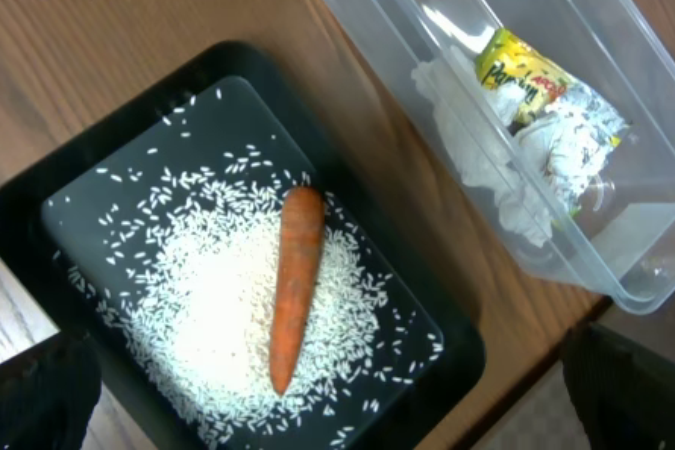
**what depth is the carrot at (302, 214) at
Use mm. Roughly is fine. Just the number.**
311

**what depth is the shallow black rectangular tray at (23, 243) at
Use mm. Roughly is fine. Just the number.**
289

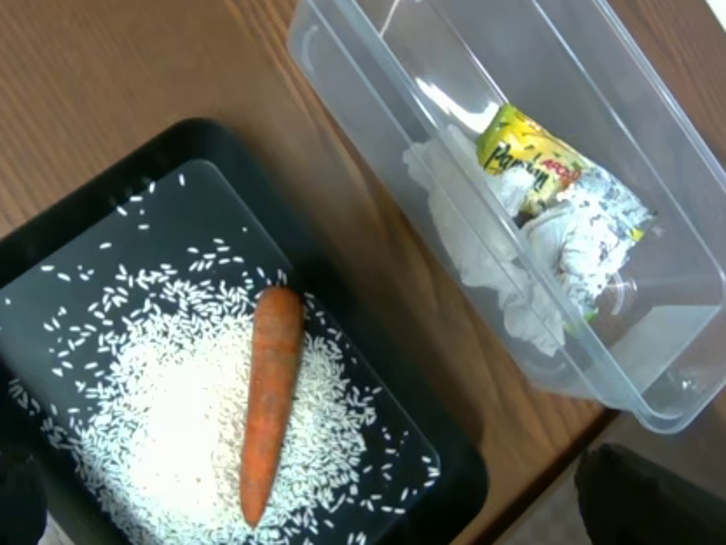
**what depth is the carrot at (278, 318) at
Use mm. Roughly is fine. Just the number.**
311

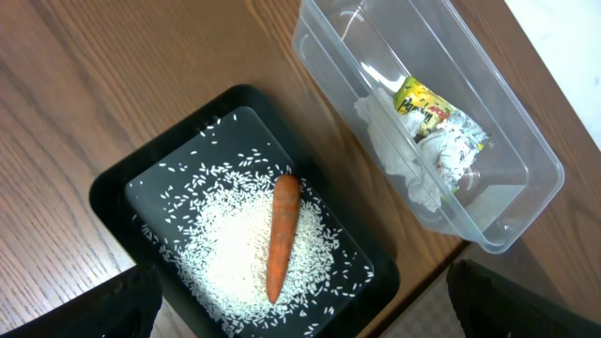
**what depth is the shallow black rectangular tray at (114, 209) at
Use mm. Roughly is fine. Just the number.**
289

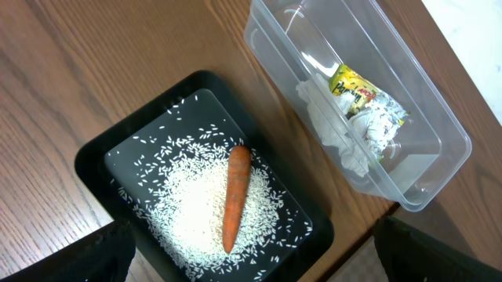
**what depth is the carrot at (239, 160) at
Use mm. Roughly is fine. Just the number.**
311

